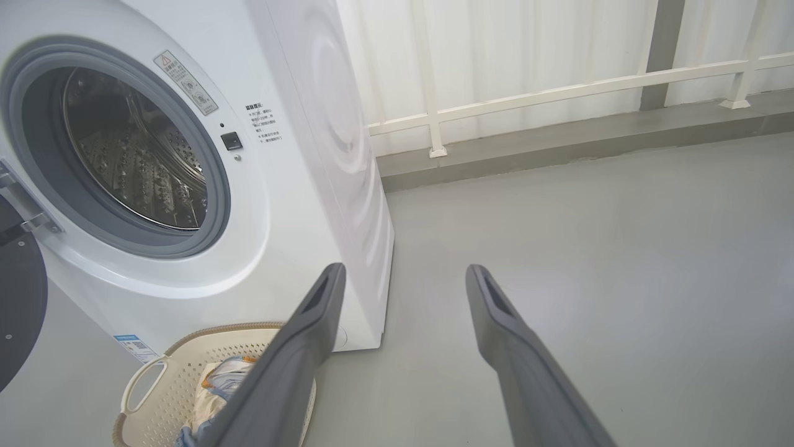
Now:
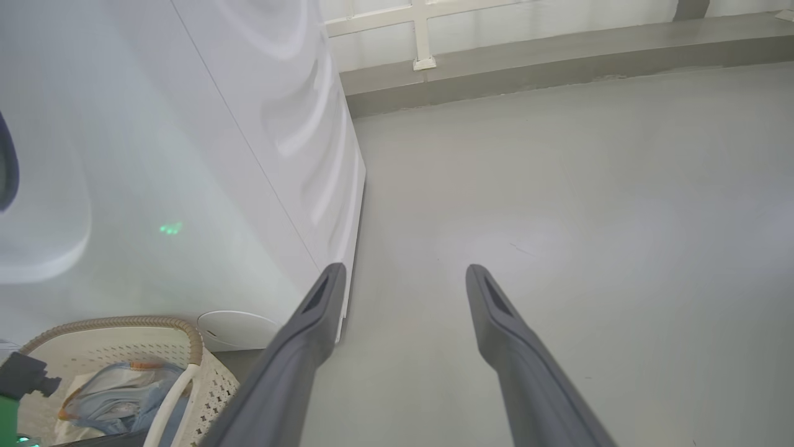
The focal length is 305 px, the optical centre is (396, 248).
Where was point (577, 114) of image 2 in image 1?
[558, 187]
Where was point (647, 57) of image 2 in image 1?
[613, 141]
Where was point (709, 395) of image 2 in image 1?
[639, 379]
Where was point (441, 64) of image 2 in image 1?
[451, 152]
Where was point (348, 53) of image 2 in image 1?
[381, 146]
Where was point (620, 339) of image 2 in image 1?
[576, 344]
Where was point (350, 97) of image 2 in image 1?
[383, 178]
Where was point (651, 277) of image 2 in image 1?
[603, 303]
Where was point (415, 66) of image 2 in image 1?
[431, 154]
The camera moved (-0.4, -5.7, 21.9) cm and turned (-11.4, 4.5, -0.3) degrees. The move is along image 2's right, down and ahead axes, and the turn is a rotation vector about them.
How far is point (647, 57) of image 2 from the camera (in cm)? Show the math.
In image 1: (613, 141)
Lens distortion: too large to triangulate
Depth ≈ 82.7 cm
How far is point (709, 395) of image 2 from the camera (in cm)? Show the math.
In image 1: (639, 379)
Lens distortion: too large to triangulate
Depth ≈ 33.5 cm
